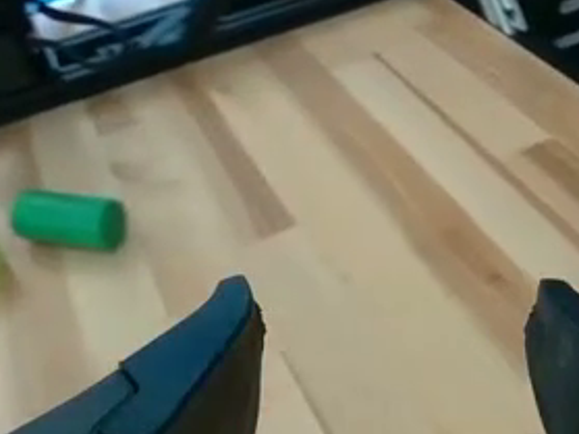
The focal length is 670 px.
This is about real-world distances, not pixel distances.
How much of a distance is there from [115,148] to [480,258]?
0.864ft

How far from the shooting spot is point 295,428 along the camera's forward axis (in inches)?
12.08

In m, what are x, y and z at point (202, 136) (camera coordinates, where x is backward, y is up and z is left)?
(-0.475, 0.057, 0.060)

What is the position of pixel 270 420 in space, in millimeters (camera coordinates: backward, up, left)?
(-311, -93, 8)

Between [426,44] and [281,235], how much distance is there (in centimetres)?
22.7

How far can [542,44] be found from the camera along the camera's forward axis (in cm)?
50.4

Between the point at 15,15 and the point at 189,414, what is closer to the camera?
the point at 189,414

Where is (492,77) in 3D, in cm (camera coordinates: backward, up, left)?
(-48.0, 10.2, -14.9)

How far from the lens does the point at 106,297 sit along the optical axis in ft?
1.242

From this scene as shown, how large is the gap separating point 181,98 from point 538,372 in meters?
0.446

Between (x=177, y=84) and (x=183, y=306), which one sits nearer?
(x=183, y=306)

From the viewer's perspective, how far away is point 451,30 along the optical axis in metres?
0.535

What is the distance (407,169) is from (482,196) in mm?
51

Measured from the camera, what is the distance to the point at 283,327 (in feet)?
1.142

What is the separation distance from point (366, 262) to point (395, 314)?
0.039m

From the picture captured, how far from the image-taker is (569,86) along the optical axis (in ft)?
1.514

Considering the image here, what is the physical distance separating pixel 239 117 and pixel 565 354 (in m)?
0.413

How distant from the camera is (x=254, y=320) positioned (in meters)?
0.095

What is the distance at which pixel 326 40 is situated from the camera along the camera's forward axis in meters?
0.549

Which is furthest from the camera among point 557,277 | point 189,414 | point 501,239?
point 501,239

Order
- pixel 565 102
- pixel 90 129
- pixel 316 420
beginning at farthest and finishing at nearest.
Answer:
pixel 90 129 > pixel 565 102 > pixel 316 420

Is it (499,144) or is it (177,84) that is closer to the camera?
(499,144)

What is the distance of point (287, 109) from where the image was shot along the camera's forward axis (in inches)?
19.09
